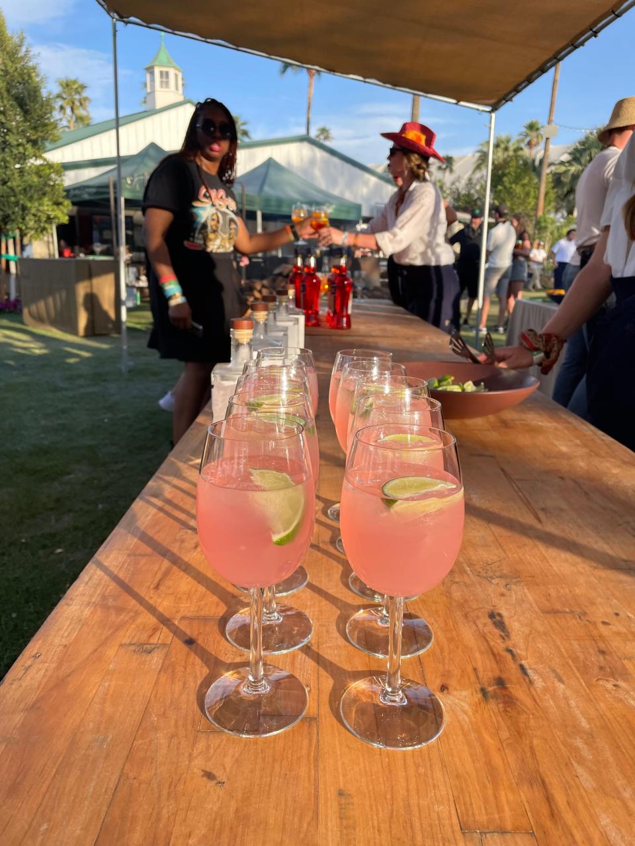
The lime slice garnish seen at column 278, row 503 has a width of 2.9 cm.
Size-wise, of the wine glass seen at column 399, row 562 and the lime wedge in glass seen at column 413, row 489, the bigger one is the wine glass.
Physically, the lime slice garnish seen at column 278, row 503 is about 4.9 cm in length.
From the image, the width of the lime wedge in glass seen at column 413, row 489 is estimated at 2.5 cm.
